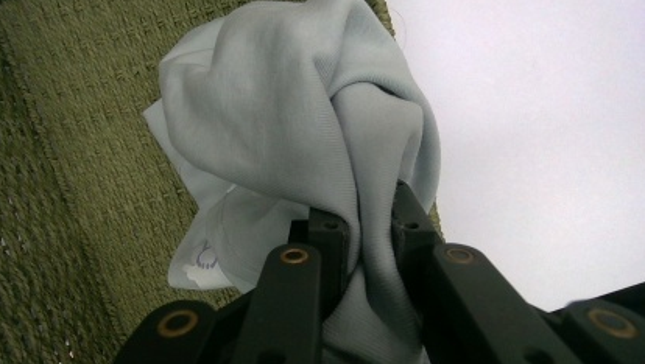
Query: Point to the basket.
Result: I can't tell, because I don't see any basket.
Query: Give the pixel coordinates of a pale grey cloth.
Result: (304, 129)
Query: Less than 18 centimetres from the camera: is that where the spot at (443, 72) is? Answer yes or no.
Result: no
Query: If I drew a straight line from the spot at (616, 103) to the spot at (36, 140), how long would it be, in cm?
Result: 48.9 centimetres
